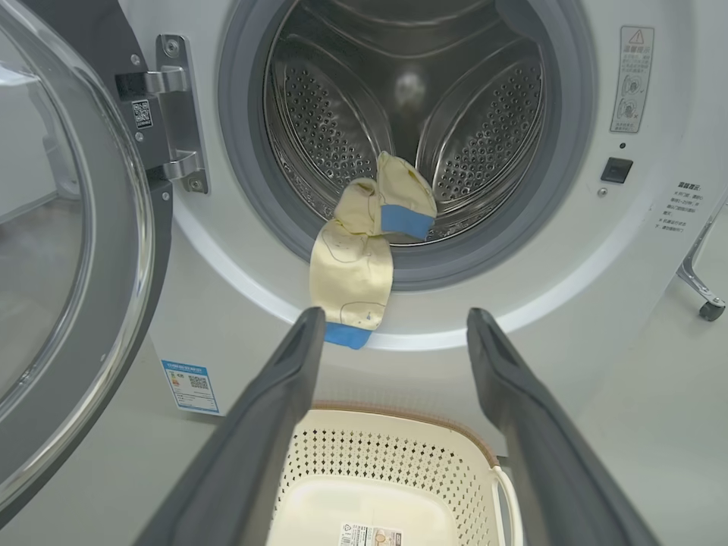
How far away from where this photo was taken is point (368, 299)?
1.408 feet

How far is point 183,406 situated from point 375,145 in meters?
0.51

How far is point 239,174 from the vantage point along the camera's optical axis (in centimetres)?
38.0

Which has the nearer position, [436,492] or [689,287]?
[436,492]

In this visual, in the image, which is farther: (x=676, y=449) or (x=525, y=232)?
(x=676, y=449)

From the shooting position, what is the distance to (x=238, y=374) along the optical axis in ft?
1.79

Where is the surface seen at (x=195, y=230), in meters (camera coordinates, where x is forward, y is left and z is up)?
(0.421, 0.184, 0.046)

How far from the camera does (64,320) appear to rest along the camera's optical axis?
0.929ft

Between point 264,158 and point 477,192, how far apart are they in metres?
0.23

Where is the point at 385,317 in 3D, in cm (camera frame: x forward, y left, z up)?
(46.6, -2.7, -5.5)

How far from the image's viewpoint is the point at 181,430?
2.079 feet

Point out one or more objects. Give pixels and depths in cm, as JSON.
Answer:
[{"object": "white washing machine", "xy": [630, 251], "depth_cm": 34.1}, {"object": "cream basket", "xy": [396, 470], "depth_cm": 53.8}]

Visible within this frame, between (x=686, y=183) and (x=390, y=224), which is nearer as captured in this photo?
(x=686, y=183)

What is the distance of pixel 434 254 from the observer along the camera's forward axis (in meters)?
0.43

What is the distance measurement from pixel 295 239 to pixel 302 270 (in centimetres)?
4.2

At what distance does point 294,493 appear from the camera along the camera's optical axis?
0.54m

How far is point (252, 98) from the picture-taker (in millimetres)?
347

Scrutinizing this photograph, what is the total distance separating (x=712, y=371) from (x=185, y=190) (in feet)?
3.45
